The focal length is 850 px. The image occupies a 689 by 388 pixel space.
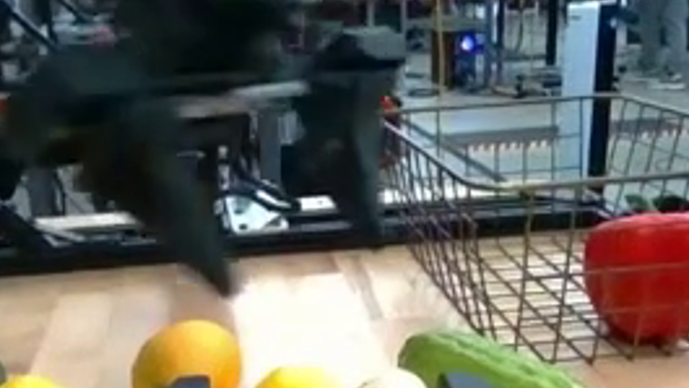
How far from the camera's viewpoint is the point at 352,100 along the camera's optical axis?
0.39 m

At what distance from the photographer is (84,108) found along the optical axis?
0.30 m

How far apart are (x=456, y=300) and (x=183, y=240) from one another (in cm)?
37.7

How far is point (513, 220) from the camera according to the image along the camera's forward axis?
0.81 m

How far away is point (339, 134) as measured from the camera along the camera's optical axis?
395mm

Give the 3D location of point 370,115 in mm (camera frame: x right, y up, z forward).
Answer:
(10, 34, 392)

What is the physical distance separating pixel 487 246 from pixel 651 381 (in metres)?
0.25

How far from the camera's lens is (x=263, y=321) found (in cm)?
64.3

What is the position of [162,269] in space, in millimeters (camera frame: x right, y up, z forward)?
(-169, -70, 770)

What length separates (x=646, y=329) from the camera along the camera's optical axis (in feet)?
1.88

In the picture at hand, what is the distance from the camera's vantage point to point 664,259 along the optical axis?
55.7 cm

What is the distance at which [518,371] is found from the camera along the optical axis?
0.44 meters

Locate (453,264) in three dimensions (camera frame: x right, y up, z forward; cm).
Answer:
(9.0, -6.0, 73.1)

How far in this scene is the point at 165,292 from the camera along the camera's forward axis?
0.71 meters

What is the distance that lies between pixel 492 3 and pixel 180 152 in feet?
15.74
